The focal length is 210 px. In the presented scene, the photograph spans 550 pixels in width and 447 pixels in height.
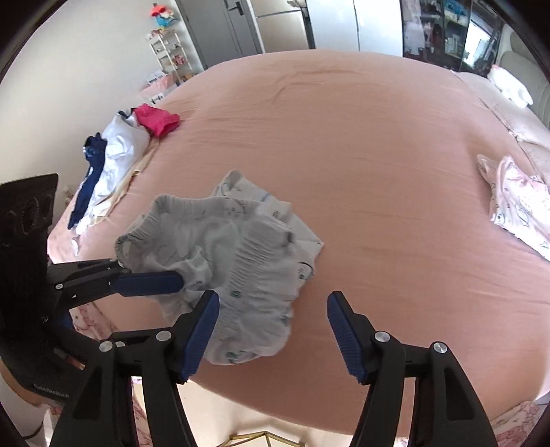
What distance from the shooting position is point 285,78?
544 mm

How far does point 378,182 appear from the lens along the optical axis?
25.4 cm

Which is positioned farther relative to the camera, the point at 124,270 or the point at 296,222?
the point at 296,222

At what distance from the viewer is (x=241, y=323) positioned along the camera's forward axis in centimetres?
14.6

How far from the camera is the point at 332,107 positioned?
0.385 metres

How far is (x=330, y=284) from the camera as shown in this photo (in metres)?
0.202

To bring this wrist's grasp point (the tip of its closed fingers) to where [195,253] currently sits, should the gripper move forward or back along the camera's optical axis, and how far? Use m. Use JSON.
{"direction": "forward", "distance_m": 0.041}

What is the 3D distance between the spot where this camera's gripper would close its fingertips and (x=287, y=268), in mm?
29

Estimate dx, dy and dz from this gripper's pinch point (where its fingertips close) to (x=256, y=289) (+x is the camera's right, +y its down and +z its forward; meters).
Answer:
(-0.014, 0.000, 0.020)

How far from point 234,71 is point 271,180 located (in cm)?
83.2

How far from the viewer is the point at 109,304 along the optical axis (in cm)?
24.4

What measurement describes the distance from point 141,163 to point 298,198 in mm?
402

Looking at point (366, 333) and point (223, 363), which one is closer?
point (366, 333)

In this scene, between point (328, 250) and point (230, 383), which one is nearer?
point (230, 383)

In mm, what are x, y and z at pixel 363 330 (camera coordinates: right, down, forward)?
(38, 39, 78)

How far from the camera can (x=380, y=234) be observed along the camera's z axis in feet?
0.712

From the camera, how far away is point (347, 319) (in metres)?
0.087

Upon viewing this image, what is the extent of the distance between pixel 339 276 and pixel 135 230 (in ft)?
0.660

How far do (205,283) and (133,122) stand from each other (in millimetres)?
530

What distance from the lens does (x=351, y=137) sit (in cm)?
31.5

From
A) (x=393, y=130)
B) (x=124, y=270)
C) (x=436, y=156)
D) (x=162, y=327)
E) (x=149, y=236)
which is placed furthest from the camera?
(x=393, y=130)

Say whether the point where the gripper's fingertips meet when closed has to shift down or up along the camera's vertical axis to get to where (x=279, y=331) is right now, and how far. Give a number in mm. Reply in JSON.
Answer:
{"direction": "down", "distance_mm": 32}

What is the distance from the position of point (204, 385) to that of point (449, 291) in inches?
10.92

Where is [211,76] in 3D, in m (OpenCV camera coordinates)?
(-0.309, -0.788, 0.768)

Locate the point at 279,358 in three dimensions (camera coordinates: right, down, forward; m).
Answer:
(0.004, 0.111, 0.175)

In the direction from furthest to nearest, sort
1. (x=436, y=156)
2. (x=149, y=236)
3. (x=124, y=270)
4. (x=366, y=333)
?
(x=436, y=156)
(x=149, y=236)
(x=124, y=270)
(x=366, y=333)
